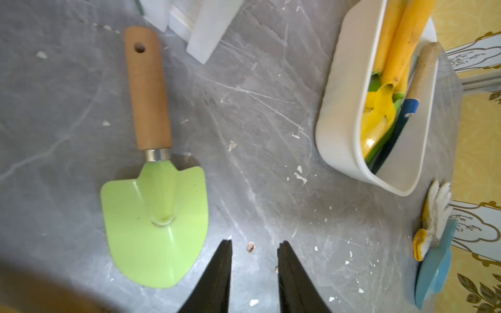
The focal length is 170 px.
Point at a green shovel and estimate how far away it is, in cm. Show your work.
Position in the image: (155, 206)
Opposite edges: (134, 26), (164, 287)
Size in the image = sqrt((164 - 134)**2 + (287 - 26)**2) = 263 px
Actual size ~ 18.7 cm
Depth = focal length * actual size / size in the image = 170 * 18.7 / 263 = 12.1 cm
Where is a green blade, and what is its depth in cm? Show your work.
Position in the image: (155, 252)
Opposite edges: (150, 162), (163, 287)
Size in the image = sqrt((163 - 150)**2 + (287 - 162)**2) = 126 px
Actual size ~ 10.1 cm
Depth = focal length * actual size / size in the image = 170 * 10.1 / 126 = 13.6 cm
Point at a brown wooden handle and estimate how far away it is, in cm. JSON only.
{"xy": [143, 48], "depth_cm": 12.0}
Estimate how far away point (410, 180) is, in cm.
23.8
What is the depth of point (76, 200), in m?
0.120
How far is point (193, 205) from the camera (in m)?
0.149
